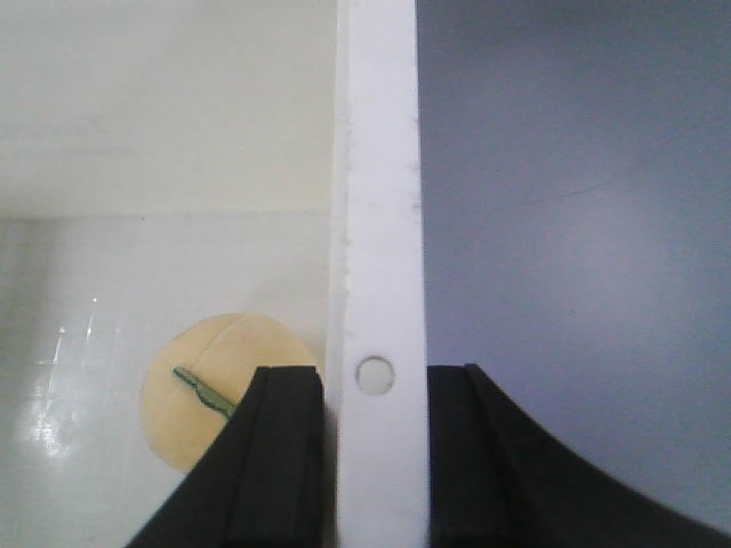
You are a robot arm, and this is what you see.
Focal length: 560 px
<question>the depth at the spot at pixel [150, 467] in millimeters?</question>
<answer>~308mm</answer>
<question>the depth at the spot at pixel [38, 341] in millimeters?</question>
<answer>~341mm</answer>
<question>the depth at the spot at pixel [19, 45] in millimeters?</question>
<answer>~227mm</answer>
<question>the depth at the spot at pixel [409, 190] in millimeters?</question>
<answer>~102mm</answer>
<question>the depth at the spot at pixel [237, 397] in millimeters?</question>
<answer>~259mm</answer>
<question>the depth at the spot at pixel [137, 272] in millimeters?</question>
<answer>~354mm</answer>
